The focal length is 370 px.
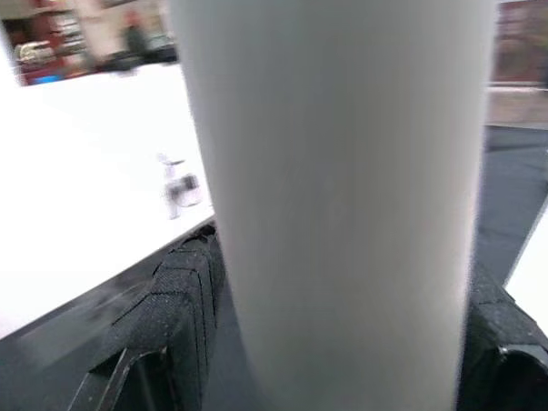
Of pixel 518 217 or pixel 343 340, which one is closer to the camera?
pixel 343 340

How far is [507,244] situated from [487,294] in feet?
1.29

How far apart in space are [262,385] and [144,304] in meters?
0.03

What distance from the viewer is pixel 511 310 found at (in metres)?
0.07

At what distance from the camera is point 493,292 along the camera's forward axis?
0.07m

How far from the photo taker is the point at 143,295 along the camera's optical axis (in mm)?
68

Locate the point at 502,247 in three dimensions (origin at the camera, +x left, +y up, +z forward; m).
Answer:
(-0.247, -0.046, 0.393)

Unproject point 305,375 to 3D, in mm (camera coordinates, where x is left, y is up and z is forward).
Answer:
(-5, -28, 61)

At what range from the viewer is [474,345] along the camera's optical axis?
62mm

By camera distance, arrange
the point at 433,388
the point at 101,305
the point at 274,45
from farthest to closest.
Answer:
the point at 101,305, the point at 433,388, the point at 274,45

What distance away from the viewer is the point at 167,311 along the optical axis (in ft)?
0.21

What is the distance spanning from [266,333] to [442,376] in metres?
0.03

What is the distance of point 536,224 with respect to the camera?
425 mm

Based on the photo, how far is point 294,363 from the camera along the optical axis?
60mm

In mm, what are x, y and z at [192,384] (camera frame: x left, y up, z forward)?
(15, -33, 68)

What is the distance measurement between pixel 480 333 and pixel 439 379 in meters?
0.01

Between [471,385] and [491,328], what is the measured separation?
0.035ft

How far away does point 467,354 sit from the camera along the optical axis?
0.06 meters

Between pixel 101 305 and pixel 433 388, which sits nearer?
pixel 433 388

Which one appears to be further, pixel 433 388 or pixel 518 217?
pixel 518 217

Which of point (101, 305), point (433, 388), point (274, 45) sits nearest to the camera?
point (274, 45)

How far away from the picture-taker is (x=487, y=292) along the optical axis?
0.225 feet

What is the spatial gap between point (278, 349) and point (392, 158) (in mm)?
36
